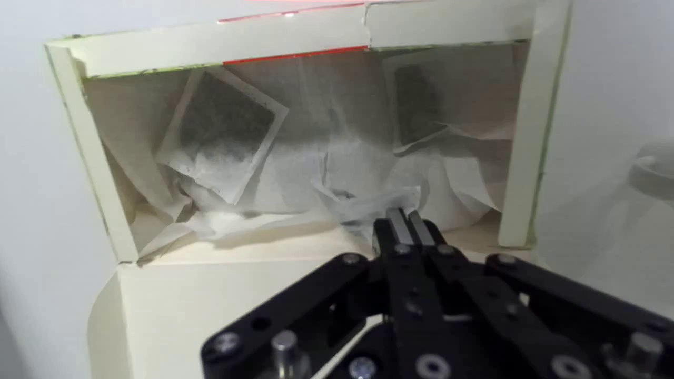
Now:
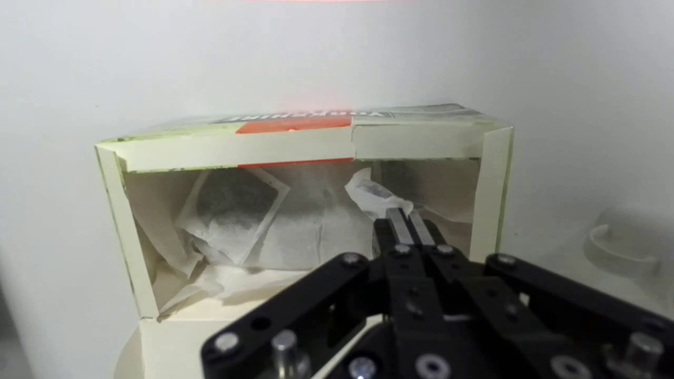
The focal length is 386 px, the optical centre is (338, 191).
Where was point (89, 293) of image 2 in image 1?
[70, 252]
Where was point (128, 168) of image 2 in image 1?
[88, 73]
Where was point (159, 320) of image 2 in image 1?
[140, 264]
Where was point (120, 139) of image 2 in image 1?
[75, 35]
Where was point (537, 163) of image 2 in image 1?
[573, 86]
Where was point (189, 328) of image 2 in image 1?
[176, 275]
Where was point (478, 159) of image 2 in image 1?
[526, 41]
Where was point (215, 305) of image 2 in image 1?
[206, 248]
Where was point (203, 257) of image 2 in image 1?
[191, 201]
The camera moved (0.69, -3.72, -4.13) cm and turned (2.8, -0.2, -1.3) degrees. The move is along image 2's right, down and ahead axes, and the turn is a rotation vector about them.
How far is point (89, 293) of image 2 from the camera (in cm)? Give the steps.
Match in image 1: (70, 252)
Lens distortion: small
Without the rotation = (70, 252) rotated by (-2.8, 0.2, 1.3) degrees = (68, 265)
Shift in y = 265 − 293 = -28 px
Pixels from centre = 265 − 191 = 74 px
Depth = (focal length × move down − pixels from centre × move ahead) / shift = (386 × (-3.72) − 74 × (-4.13)) / (-28) = (-1435.92 − (-305.62)) / (-28) = -1130.3 / (-28) = 40.4 cm
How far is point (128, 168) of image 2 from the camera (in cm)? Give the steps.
Match in image 1: (88, 73)
Lens distortion: small
Without the rotation = (88, 73) rotated by (-2.8, 0.2, 1.3) degrees = (96, 88)
Shift in y = 88 − 168 = -80 px
Pixels from centre = 88 − 191 = -103 px
Depth = (focal length × move down − pixels from centre × move ahead) / shift = (386 × (-3.72) − (-103) × (-4.13)) / (-80) = (-1435.92 − 425.39) / (-80) = -1861.31 / (-80) = 23.3 cm
